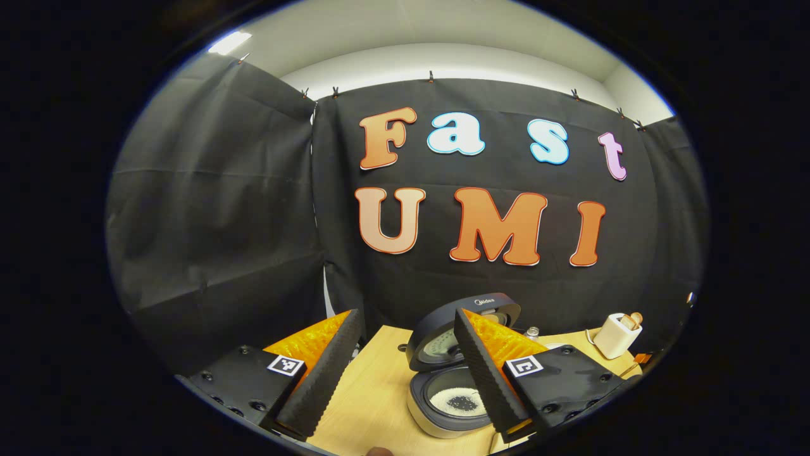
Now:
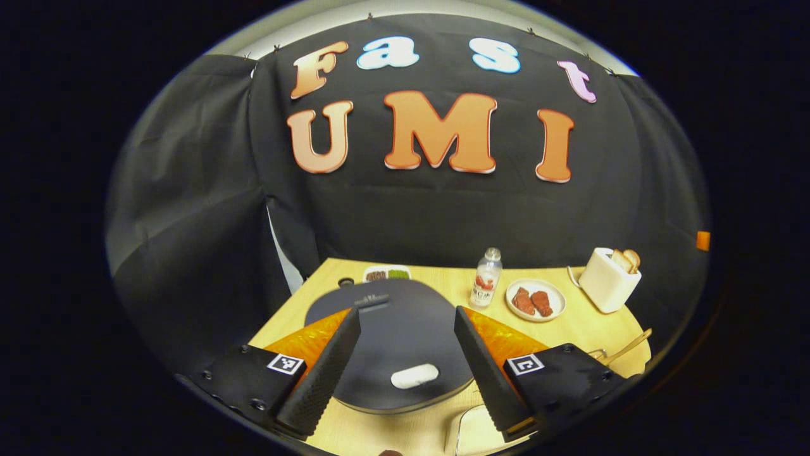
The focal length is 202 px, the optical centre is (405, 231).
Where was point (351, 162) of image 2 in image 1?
[418, 249]
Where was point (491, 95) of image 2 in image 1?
[543, 192]
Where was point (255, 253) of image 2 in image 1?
[307, 312]
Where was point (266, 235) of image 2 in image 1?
[320, 297]
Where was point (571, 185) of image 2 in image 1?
[596, 266]
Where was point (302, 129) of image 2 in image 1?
[372, 206]
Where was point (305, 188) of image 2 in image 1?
[364, 259]
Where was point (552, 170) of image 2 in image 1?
[583, 257]
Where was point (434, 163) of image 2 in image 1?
[491, 258]
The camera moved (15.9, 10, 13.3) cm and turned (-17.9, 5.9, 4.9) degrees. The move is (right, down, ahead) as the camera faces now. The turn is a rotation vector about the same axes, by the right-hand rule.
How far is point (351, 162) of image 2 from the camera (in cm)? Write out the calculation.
In image 1: (418, 249)
Lens distortion: too large to triangulate
Estimated depth ≈ 65.9 cm
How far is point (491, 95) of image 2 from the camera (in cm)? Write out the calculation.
In image 1: (543, 192)
Lens distortion: too large to triangulate
Estimated depth ≈ 46.4 cm
